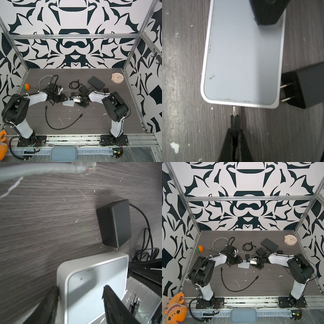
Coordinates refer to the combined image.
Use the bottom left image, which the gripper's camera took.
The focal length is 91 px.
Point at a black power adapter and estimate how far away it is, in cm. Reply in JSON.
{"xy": [114, 223], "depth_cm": 10.3}
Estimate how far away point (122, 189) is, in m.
0.142
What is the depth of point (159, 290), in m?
0.132
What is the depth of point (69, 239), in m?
0.102
